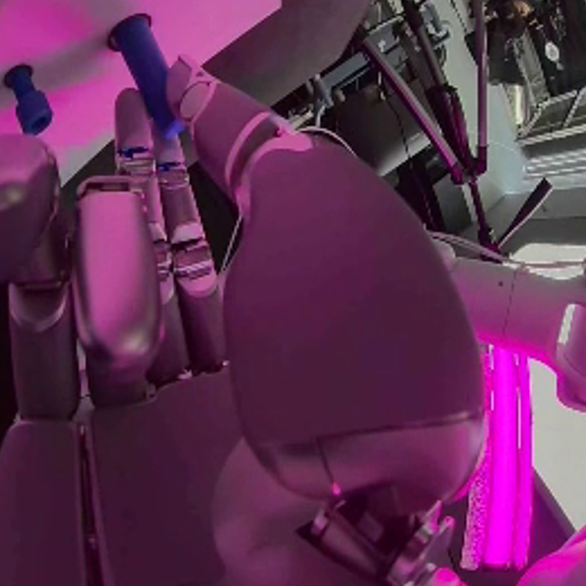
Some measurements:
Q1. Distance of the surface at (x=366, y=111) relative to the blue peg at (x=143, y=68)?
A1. 148.0 cm

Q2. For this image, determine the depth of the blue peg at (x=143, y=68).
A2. 9.3 cm

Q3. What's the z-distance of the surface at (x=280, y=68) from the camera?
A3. 35.5 cm

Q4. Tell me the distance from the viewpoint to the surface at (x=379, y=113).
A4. 135.4 cm

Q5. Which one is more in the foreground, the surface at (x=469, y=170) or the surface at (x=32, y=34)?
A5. the surface at (x=32, y=34)

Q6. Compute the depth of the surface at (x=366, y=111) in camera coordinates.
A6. 136.0 cm

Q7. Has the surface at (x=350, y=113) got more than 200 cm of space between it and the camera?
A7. no

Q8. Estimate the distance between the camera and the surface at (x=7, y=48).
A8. 5.4 cm

